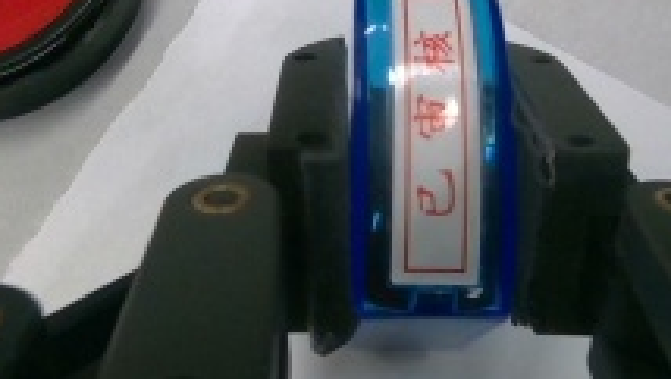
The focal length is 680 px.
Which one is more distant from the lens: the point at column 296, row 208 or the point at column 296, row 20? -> point at column 296, row 20
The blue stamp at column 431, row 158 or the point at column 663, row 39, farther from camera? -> point at column 663, row 39
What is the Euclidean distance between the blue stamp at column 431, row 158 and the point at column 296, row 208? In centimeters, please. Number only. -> 1.6
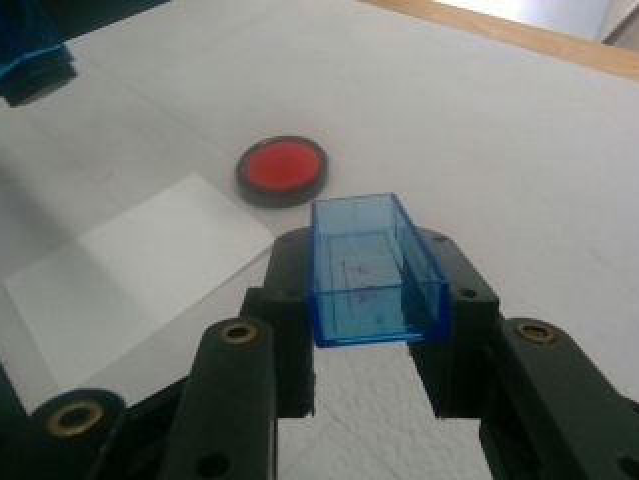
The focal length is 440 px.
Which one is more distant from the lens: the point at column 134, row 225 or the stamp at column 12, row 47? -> point at column 134, row 225
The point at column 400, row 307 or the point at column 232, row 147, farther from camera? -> point at column 232, row 147
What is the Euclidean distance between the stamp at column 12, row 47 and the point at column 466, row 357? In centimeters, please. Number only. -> 22.5
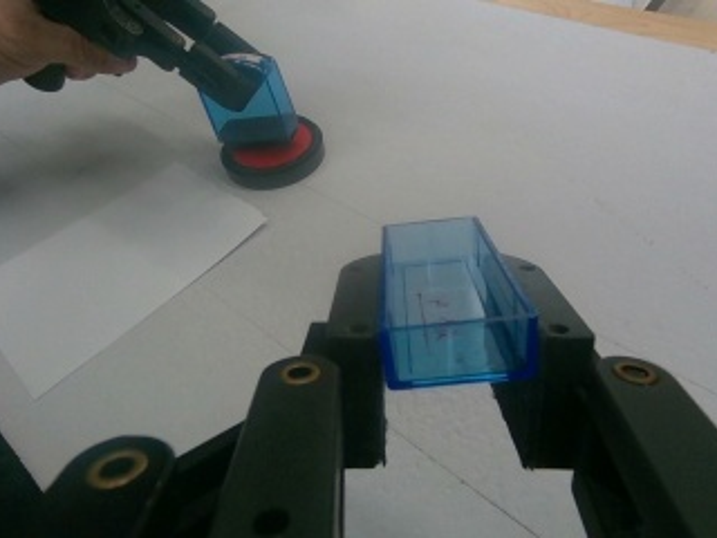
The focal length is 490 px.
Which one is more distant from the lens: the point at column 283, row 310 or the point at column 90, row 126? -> point at column 90, row 126
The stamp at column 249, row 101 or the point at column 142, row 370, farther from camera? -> stamp at column 249, row 101
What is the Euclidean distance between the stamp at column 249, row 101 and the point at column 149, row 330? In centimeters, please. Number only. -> 14.3
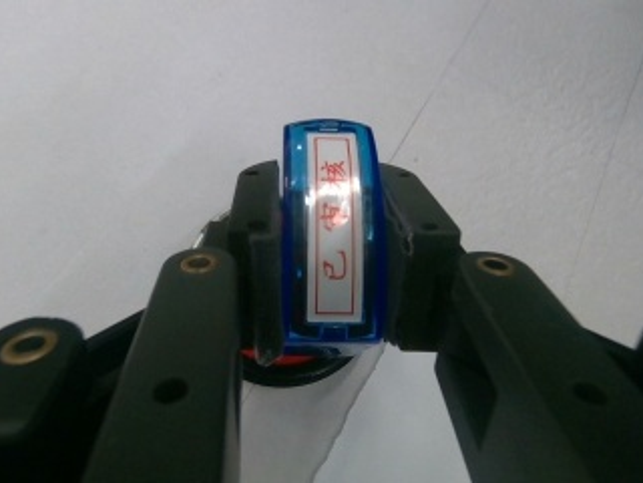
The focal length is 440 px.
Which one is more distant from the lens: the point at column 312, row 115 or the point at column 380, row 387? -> point at column 312, row 115
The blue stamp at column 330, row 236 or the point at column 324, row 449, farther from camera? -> point at column 324, row 449
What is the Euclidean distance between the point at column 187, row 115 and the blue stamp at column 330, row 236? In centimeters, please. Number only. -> 12.8
